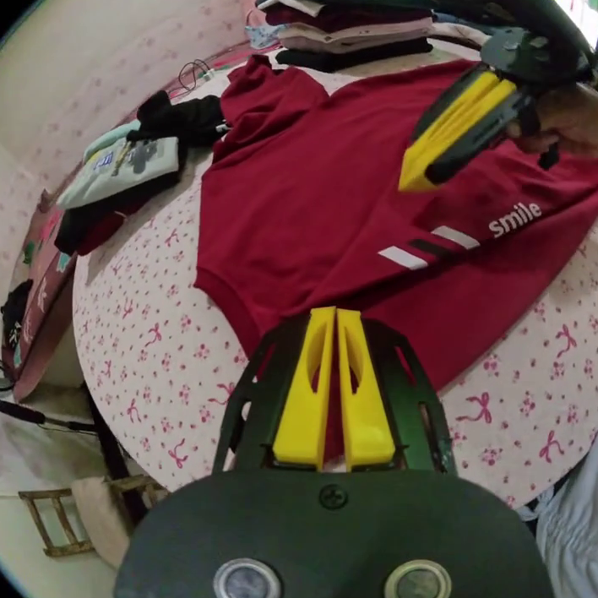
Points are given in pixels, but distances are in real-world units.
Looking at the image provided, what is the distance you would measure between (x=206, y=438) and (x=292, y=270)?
0.645ft

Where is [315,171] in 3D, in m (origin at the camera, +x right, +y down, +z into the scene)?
(0.017, -0.165, 0.285)

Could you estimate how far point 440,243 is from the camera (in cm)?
19.8

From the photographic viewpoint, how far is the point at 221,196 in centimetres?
31.7

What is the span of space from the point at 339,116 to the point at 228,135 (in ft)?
0.596

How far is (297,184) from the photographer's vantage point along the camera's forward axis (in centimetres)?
28.5

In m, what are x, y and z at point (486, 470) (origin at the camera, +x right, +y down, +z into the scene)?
(0.153, 0.146, 0.125)

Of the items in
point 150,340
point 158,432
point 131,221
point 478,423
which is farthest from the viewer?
point 131,221

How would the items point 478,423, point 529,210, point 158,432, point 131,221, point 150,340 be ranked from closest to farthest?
point 478,423 < point 529,210 < point 158,432 < point 150,340 < point 131,221

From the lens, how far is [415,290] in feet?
0.646

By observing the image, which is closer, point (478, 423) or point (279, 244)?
point (478, 423)

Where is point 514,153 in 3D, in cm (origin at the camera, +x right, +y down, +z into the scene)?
(29.2, -21.6, 20.6)

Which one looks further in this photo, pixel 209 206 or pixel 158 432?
pixel 209 206

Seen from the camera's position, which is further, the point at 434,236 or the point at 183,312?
the point at 183,312

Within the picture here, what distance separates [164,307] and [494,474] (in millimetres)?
406

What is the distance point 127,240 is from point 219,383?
1.165ft

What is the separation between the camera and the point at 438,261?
19.5 centimetres

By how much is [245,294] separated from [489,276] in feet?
0.807

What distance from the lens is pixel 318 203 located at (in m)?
0.264

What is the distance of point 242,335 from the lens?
0.224 metres

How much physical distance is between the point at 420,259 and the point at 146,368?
1.116ft

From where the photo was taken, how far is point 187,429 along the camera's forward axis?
223mm

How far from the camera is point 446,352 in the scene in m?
0.171
